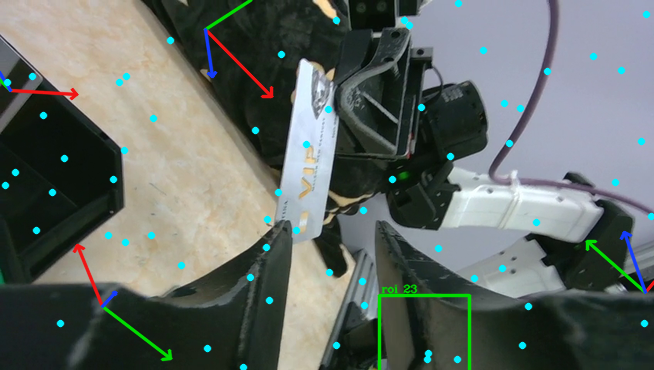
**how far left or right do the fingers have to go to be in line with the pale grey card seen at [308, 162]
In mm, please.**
Left 11 mm.

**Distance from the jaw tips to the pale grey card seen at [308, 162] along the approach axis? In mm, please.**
31 mm.

